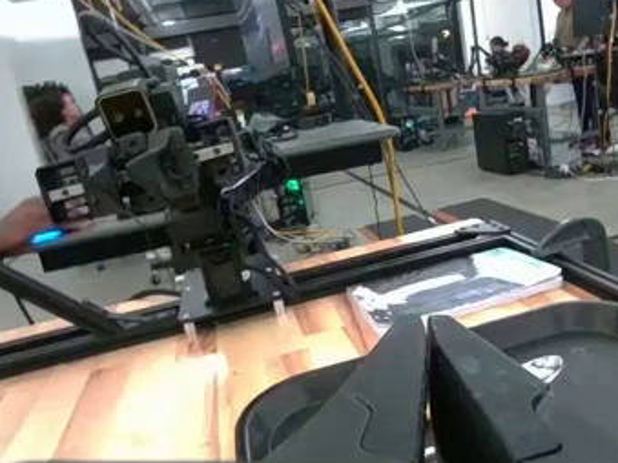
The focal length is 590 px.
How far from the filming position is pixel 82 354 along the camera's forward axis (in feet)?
2.31

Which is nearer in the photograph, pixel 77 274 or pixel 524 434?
pixel 524 434

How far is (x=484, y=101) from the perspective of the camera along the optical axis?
4.77 m

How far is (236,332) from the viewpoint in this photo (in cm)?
68.8

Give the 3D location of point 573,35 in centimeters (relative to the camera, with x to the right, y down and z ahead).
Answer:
(180.8, -134.1, 385.0)

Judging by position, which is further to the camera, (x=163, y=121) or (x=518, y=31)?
(x=518, y=31)

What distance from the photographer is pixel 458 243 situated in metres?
0.79

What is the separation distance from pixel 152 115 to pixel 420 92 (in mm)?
4682

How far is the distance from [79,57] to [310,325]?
15.727ft

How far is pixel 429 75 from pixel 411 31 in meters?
0.40

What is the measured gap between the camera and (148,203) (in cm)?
57.8

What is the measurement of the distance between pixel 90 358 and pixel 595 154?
13.735 feet

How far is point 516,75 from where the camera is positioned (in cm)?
428.5

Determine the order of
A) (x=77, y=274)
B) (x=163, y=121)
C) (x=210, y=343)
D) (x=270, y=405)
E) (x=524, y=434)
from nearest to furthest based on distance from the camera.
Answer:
(x=524, y=434) < (x=270, y=405) < (x=163, y=121) < (x=210, y=343) < (x=77, y=274)

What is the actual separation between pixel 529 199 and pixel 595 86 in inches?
38.82

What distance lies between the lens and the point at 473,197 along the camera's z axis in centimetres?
405.6

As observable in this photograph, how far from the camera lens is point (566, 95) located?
4.33 meters

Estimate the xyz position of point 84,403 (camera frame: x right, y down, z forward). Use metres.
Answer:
(-0.212, 0.165, 0.592)

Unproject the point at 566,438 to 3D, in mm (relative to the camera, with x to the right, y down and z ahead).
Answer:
(27, 22, 60)

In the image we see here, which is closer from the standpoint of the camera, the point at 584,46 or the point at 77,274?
the point at 77,274

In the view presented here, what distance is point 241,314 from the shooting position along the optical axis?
2.354 ft

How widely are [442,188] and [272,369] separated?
405.6 centimetres

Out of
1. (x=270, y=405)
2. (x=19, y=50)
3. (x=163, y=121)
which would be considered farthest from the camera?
(x=19, y=50)
